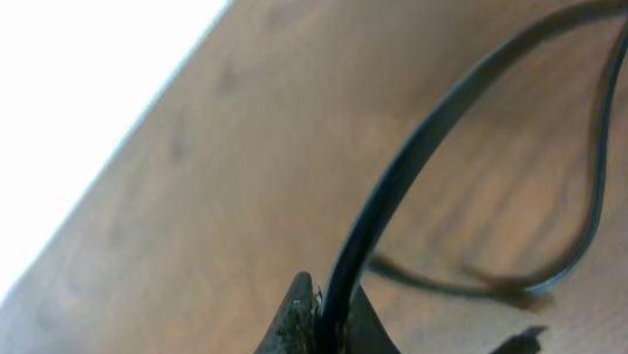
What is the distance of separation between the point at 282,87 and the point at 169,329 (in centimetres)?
25.1

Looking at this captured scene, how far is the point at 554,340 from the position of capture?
0.20 m

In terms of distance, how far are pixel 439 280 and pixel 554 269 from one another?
6.2cm

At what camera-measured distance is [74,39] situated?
0.34 metres

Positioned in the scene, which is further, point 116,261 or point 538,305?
point 116,261

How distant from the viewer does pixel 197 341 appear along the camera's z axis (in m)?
0.34

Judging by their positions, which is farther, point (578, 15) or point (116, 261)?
point (116, 261)

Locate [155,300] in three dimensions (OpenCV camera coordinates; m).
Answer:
(-0.159, 0.124, 0.381)

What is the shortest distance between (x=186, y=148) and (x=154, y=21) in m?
0.13

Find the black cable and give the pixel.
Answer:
(436, 138)

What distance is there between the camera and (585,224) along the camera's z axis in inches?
7.70

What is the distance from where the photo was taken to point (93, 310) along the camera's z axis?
1.446 ft

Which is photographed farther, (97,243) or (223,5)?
(97,243)

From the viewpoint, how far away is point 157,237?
0.39m

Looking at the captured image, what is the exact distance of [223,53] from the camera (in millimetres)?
378

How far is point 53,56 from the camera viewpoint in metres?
0.35

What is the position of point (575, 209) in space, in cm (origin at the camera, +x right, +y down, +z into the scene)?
(13.8, 1.7, 19.9)

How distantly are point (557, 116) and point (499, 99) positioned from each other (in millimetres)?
32
